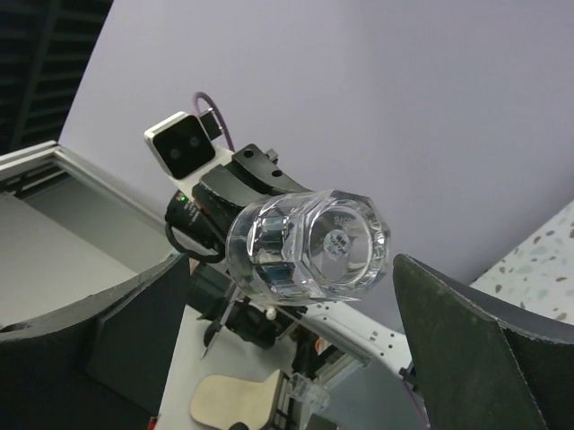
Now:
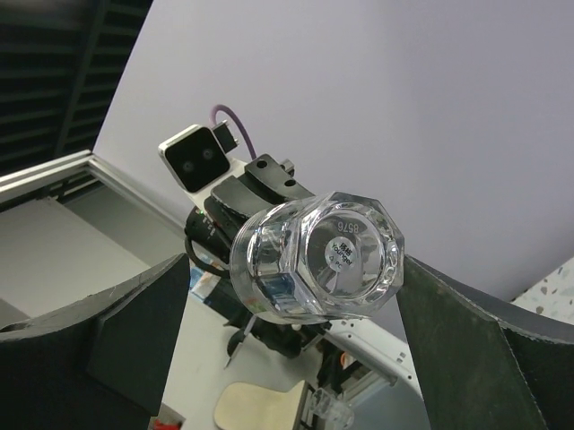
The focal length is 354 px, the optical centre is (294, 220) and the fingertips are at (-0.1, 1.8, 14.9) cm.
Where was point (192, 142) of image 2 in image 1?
[179, 130]
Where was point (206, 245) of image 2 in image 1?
[187, 231]
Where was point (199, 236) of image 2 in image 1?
[180, 222]
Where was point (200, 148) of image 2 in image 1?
[187, 135]
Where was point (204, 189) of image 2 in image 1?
[190, 176]
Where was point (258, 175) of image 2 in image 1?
[245, 164]
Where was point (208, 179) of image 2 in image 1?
[194, 166]
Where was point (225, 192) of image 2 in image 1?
[214, 180]
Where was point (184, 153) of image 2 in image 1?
[171, 140]
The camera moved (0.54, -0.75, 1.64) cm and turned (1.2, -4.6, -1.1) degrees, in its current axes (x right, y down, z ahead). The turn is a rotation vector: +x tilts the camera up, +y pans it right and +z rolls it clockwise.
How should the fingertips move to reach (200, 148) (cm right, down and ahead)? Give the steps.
In image 1: (187, 135)
Lens distortion: too large to triangulate
Estimated depth ≈ 27.1 cm
Right of the camera = (x - centre x) * depth / focal length = (200 - 294) * 27.1 / 354 = -7.2 cm
Down from the camera = (y - centre y) * depth / focal length = (148 - 220) * 27.1 / 354 = -5.5 cm
From the fingertips = (right, down, depth) - fingertips = (-7.2, -5.5, 27.1) - (-0.1, 1.8, 14.9) = (-7.1, -7.3, 12.2) cm
Between the fingers? no
